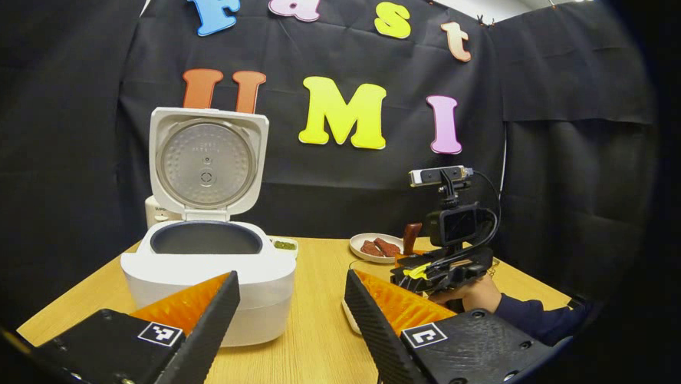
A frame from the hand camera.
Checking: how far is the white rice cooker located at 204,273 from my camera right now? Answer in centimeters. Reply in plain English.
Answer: The range from the camera to the white rice cooker located at 204,273 is 21.6 centimeters.
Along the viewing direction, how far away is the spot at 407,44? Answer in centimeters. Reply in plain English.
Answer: The spot at 407,44 appears at a camera distance of 92.2 centimeters.
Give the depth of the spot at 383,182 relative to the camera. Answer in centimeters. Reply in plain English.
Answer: Seen from the camera, the spot at 383,182 lies at a depth of 96.7 centimeters.
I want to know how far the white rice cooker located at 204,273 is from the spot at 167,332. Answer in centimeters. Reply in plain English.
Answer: In the real scene, the white rice cooker located at 204,273 and the spot at 167,332 are separated by 17.4 centimeters, point to point.
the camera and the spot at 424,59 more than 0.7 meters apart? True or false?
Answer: True
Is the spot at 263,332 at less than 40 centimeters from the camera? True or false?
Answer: True
